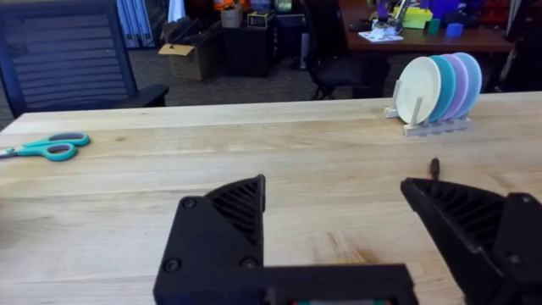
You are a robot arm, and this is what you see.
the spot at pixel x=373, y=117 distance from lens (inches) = 22
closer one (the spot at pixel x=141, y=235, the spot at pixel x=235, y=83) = spot at pixel x=141, y=235
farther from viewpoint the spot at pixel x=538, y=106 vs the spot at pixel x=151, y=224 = spot at pixel x=538, y=106
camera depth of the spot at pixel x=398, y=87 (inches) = 23
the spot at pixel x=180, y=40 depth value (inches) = 97
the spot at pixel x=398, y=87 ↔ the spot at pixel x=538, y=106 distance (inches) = 10
